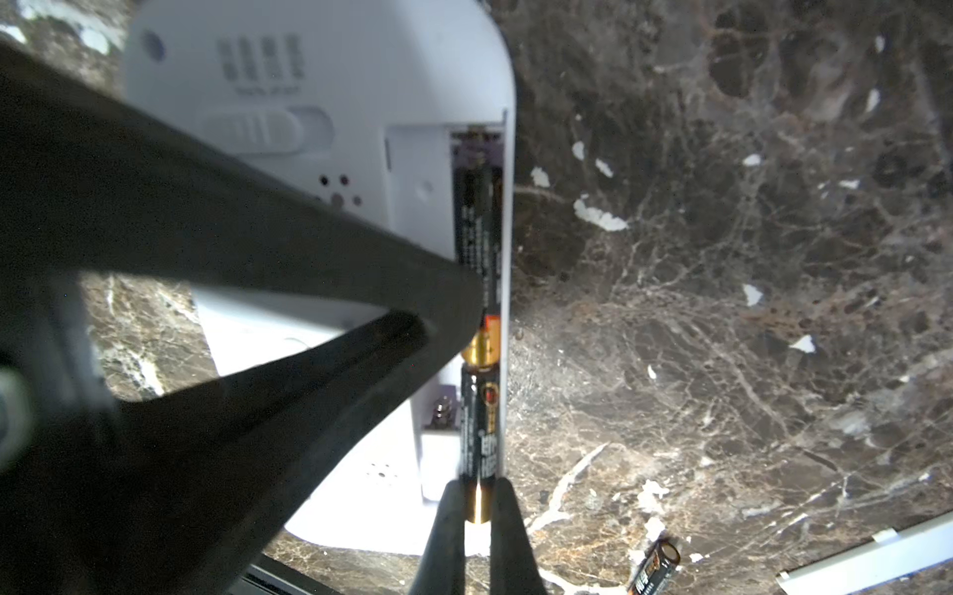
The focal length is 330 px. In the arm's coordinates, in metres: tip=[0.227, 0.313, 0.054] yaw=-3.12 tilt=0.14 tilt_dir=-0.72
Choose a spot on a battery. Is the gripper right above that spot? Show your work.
Battery: pixel (482, 427)
Where the gripper would land: (485, 395)
Gap right in the image: about 0.002 m
Gap up in the image: about 0.022 m (as if seen from straight overhead; perspective puts the point's pixel below the landing spot)
Image right, in the arm's axes = (cos(yaw), sin(yaw)) = (cos(-3.12), sin(-3.12)) = (-1.000, -0.022)
Image up, in the arm's axes = (-sin(yaw), cos(yaw)) = (0.022, -1.000)
Move = gap right * image right + gap up * image up = 0.002 * (-1.000, -0.022) + 0.022 * (0.022, -1.000) = (-0.002, -0.022) m
Target = tip + move = (0.227, 0.313) + (-0.002, -0.022) = (0.225, 0.291) m
Length of the move = sqrt((-0.002)^2 + (-0.022)^2) = 0.022 m
Lined up (within 0.02 m)? 0.022 >= 0.02, so no
